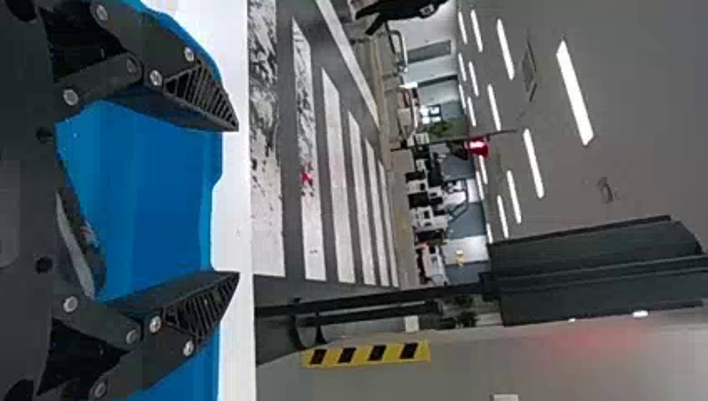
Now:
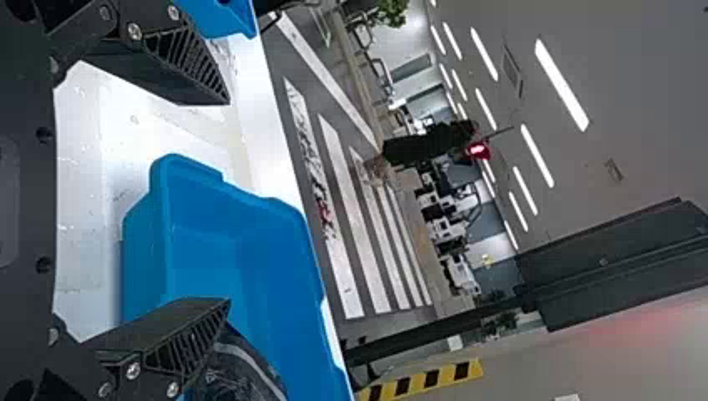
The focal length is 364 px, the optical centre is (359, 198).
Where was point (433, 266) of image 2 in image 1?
[407, 252]
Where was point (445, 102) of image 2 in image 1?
[455, 94]
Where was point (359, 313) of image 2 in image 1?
[321, 277]
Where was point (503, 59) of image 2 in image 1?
[523, 57]
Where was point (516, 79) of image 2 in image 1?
[531, 80]
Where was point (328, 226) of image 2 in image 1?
[307, 182]
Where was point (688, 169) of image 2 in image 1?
[680, 200]
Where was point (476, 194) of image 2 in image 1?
[466, 192]
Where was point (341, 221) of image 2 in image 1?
[322, 184]
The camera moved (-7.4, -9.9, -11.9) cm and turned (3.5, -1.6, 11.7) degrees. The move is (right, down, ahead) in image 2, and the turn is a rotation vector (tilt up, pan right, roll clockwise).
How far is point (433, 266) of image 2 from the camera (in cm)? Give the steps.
Match in image 1: (407, 252)
Lens distortion: small
With the camera's turn undone = (407, 252) rotated by (-3.5, 1.6, -11.7) degrees = (430, 263)
Shift in x = 430 - 433 = -3 px, too small to triangulate
Estimated depth: about 759.8 cm
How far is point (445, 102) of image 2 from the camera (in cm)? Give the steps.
Match in image 1: (455, 94)
Lens distortion: small
With the camera's turn undone = (455, 94) rotated by (-3.5, 1.6, -11.7) degrees = (443, 99)
Shift in y = 99 - 102 = -3 px, too small to triangulate
Estimated depth: about 817.2 cm
